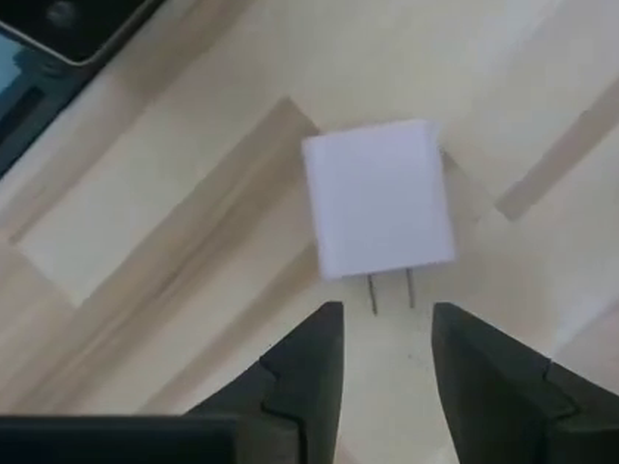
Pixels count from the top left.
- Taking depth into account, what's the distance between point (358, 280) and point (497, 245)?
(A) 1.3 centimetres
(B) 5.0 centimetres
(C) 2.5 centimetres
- (B) 5.0 centimetres
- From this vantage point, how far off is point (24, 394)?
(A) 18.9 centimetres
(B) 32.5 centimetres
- (A) 18.9 centimetres
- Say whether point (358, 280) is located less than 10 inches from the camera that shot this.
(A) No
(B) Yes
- (B) Yes
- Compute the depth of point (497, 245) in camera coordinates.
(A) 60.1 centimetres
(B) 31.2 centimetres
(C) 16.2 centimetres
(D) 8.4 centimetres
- (C) 16.2 centimetres
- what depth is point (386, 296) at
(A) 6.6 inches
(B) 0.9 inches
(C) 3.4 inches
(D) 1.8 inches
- (A) 6.6 inches
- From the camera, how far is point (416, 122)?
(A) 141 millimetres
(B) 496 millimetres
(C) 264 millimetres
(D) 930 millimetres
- (A) 141 millimetres
